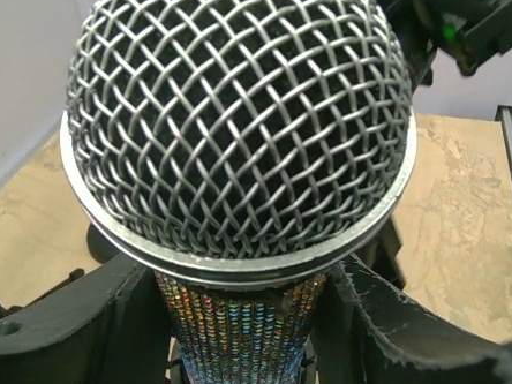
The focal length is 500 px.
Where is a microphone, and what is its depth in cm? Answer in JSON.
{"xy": [238, 104], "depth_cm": 6.7}
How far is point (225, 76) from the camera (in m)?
0.067
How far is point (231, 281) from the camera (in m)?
0.078
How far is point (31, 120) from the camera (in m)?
0.802
